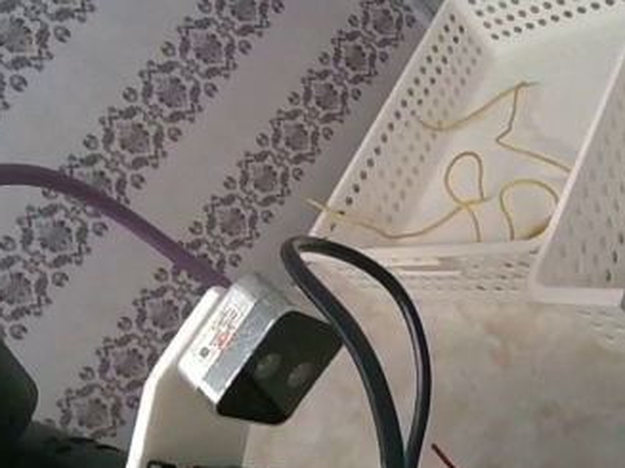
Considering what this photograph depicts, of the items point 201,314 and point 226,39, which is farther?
point 226,39

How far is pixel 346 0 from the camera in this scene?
86.1 cm

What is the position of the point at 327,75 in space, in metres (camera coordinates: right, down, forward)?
(0.019, -0.176, 0.856)

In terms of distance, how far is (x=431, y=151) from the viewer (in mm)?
726

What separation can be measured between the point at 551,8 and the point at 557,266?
36.6cm

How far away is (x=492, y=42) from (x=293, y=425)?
1.420ft

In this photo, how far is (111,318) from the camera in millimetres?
755

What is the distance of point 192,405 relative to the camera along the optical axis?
24.9cm

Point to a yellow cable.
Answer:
[474, 188]

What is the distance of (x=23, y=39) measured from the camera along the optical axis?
69.7 centimetres

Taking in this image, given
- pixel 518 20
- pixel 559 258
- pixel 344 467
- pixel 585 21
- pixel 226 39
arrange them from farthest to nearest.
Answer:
pixel 226 39, pixel 518 20, pixel 585 21, pixel 344 467, pixel 559 258

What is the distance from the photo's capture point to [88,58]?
726 mm

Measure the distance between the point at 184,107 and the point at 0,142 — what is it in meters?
0.173

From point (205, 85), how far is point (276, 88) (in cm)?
8.0

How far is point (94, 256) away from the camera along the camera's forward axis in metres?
0.742

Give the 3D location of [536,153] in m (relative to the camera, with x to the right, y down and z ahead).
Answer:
(0.174, -0.063, 0.576)

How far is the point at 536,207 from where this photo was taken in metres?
0.585

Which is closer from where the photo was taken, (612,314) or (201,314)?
(201,314)
